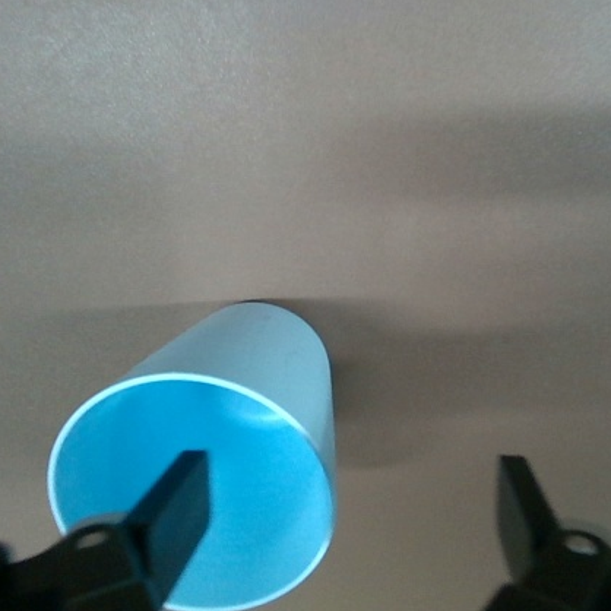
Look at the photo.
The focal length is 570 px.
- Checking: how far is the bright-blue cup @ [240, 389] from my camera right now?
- approx. 6 inches
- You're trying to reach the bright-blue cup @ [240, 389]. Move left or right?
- left
